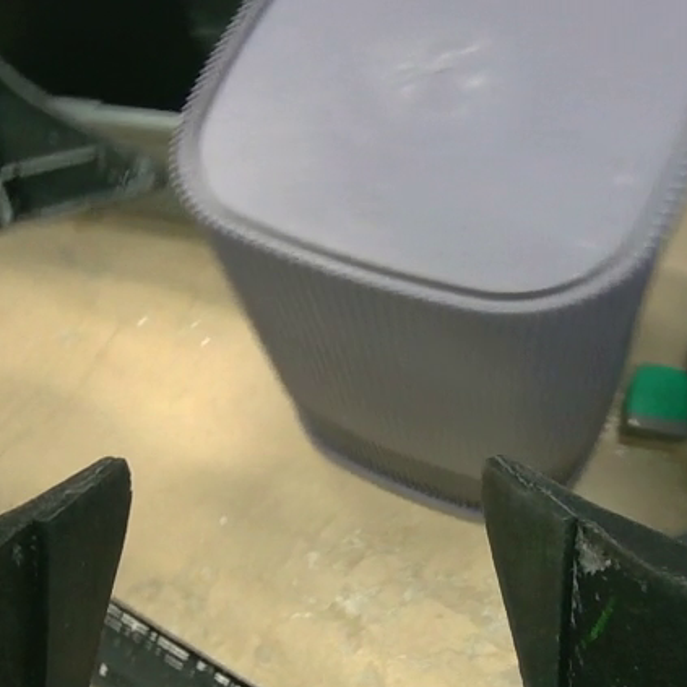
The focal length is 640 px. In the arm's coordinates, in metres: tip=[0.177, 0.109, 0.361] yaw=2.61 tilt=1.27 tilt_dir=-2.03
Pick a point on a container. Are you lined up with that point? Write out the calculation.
Container: pixel (462, 211)
Going straight down, the gripper lands at: (423, 587)
Gap right in the image: about 0.044 m
Gap up in the image: about 0.104 m
Image right, in the arm's axes = (cos(yaw), sin(yaw)) = (cos(2.61), sin(2.61)) = (-0.862, 0.507)
Image up, in the arm's axes = (-sin(yaw), cos(yaw)) = (-0.507, -0.862)
Move = gap right * image right + gap up * image up = 0.044 * (-0.862, 0.507) + 0.104 * (-0.507, -0.862) = (-0.091, -0.067) m
Goal = tip + move = (0.177, 0.109) + (-0.091, -0.067) = (0.086, 0.042) m
Distance to move = sqrt((-0.091)^2 + (-0.067)^2) = 0.113 m
Lined up (within 0.02 m)? 0.113 >= 0.02, so no
